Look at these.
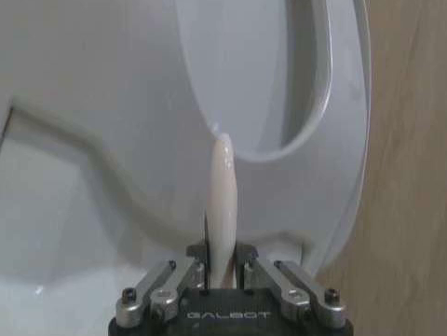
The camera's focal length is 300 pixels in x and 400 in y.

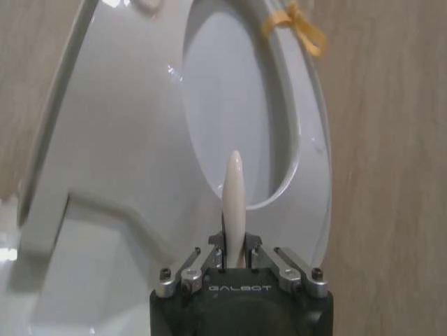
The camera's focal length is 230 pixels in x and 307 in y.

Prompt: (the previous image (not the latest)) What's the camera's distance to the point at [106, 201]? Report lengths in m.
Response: 0.243

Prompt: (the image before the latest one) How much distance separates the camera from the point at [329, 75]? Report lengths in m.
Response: 0.351

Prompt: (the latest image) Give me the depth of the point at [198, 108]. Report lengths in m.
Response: 0.347

